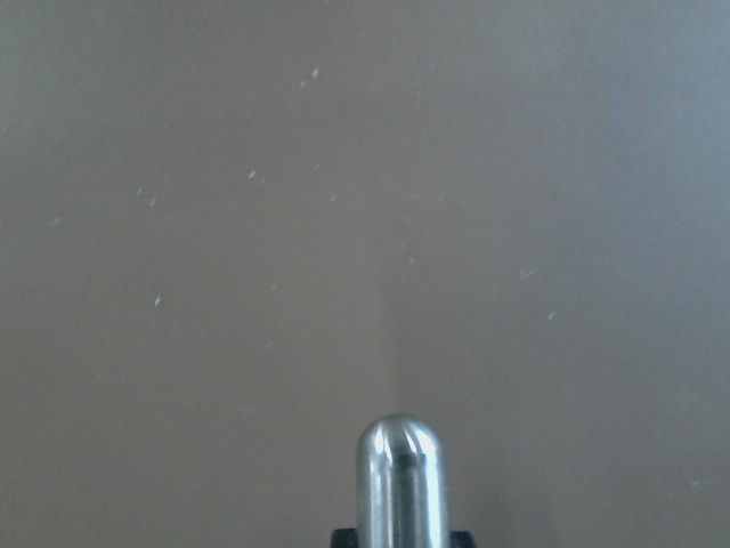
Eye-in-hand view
**The spot at (554, 61): less than 0.4 m from camera? Reply YES or NO.**
YES

**How far does the spot at (554, 61) sit from the spot at (463, 232)? Report lengths in meters.**
0.087 m

**Estimate how far from the lens the spot at (480, 201) is. Report lengths in meters.**
0.214 m

**For this image, determine the depth of the spot at (167, 372). Report lengths in meters.**
0.193 m

